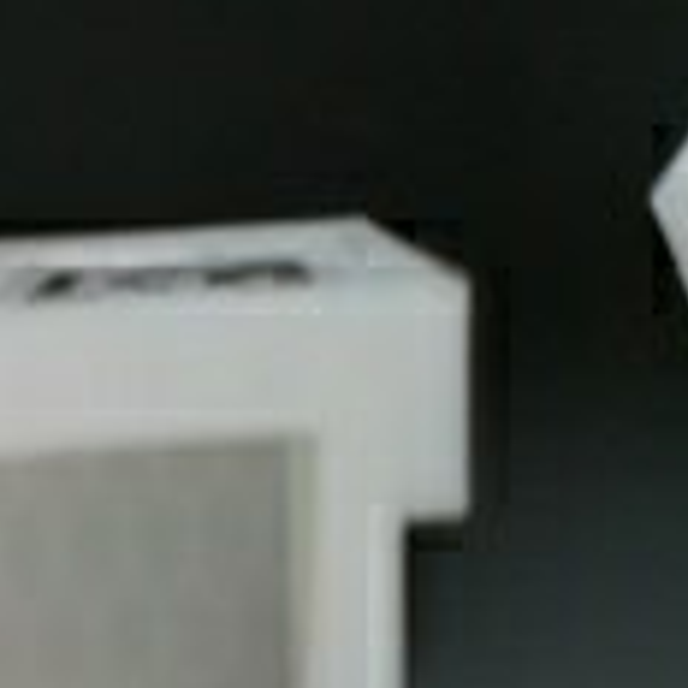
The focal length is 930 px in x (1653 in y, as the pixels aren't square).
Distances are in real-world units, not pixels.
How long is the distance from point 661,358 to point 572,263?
0.039 feet

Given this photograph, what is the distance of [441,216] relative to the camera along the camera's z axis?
0.100 metres

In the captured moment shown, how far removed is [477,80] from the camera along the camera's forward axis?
0.099m

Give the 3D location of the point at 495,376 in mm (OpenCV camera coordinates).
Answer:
(16, 2, 103)

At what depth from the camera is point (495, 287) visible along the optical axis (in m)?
0.102

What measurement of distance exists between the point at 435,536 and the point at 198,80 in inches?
1.49

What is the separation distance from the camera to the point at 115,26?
0.093 metres

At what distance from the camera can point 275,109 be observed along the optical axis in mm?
97

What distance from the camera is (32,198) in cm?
9.4

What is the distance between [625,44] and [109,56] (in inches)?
2.10

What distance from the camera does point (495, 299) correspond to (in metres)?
0.102

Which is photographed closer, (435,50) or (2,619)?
(2,619)

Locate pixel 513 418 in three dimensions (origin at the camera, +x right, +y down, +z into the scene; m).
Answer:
(0.018, 0.005, 0.103)

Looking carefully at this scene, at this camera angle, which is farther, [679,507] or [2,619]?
[679,507]

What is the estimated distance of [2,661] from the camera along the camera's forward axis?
7.7cm

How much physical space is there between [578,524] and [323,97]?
0.128 feet

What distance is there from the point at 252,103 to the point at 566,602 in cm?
4.7

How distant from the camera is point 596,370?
4.10 inches

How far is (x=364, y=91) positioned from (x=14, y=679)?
1.87 inches

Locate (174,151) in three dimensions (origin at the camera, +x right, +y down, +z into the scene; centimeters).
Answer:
(-1.7, -1.1, 9.5)

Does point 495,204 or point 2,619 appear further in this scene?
point 495,204
